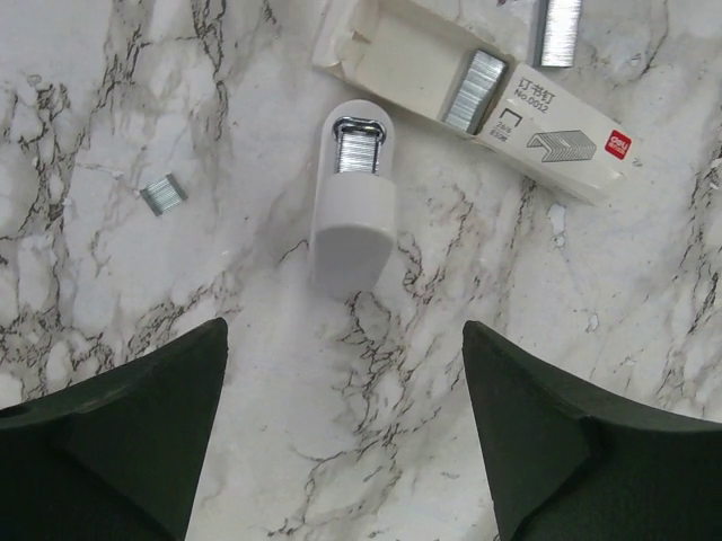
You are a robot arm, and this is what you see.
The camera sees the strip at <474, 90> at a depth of 160 millimeters.
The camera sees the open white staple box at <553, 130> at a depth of 154 millimeters.
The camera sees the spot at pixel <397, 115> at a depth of 169 millimeters.
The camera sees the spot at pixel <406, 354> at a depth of 201 millimeters.
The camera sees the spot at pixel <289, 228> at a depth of 180 millimeters.
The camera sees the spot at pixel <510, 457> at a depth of 103 millimeters.
